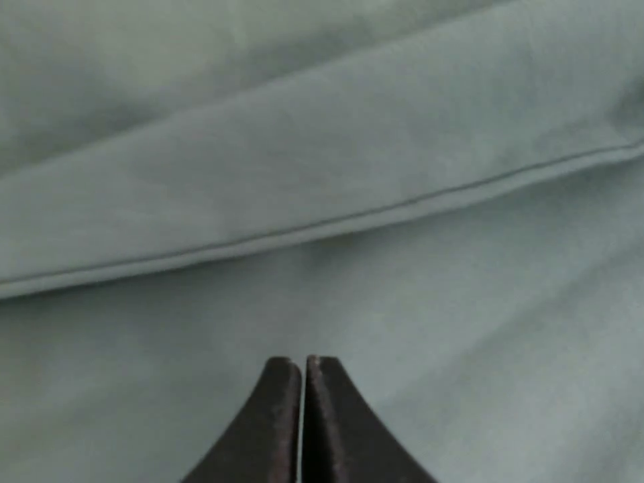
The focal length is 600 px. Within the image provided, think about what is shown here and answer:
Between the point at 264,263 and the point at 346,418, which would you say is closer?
the point at 346,418

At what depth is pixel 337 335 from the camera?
0.173 metres

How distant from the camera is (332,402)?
94 millimetres

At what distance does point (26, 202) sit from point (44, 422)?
0.058 metres

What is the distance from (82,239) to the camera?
0.516 feet

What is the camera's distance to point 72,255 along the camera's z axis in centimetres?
15.6

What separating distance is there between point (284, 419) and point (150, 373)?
0.281ft

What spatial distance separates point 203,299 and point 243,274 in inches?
0.52

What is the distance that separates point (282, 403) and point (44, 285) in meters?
0.091

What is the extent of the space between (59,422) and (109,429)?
0.043 ft

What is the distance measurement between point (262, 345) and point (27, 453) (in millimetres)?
68

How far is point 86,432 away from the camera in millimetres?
159

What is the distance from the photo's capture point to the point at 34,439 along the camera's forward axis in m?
0.157

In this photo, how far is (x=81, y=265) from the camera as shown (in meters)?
0.156

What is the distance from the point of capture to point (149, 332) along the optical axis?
164 mm

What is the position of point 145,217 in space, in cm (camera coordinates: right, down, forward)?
(-4.7, -0.6, 16.1)

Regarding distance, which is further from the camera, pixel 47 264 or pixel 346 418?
pixel 47 264

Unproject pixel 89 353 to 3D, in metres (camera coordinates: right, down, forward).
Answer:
(-0.063, 0.030, 0.160)

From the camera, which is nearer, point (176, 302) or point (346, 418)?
point (346, 418)

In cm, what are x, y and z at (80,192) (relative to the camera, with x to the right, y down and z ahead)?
(-6.4, -1.3, 15.8)

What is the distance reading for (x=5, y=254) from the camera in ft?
0.503
